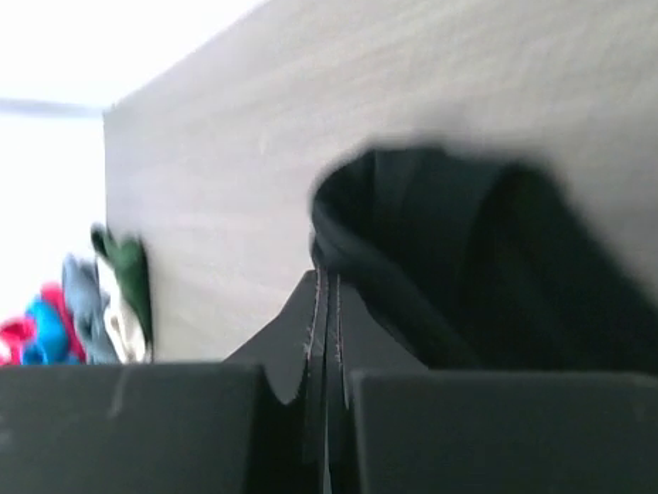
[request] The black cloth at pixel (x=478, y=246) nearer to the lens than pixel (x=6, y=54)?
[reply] Yes
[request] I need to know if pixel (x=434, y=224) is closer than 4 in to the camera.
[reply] No
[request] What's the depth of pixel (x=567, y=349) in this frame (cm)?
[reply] Depth: 12.2 cm.
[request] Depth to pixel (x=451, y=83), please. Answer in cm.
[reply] It's roughly 15.4 cm from the lens.
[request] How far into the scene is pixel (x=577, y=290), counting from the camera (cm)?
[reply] The depth is 12.2 cm.
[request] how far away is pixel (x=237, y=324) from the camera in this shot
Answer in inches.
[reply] The camera is 12.0 in from pixel (x=237, y=324).
